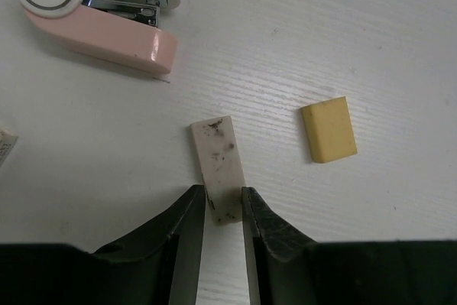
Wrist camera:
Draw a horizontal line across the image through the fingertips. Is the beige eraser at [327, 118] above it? yes
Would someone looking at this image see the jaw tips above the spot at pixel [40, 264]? yes
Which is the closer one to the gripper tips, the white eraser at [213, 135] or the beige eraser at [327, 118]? the white eraser
